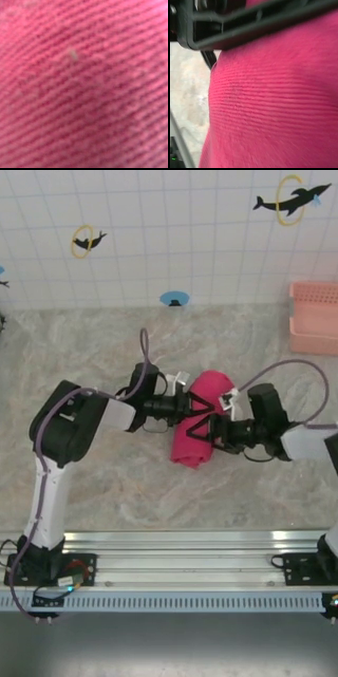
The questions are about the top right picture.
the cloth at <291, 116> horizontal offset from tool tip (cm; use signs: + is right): +2
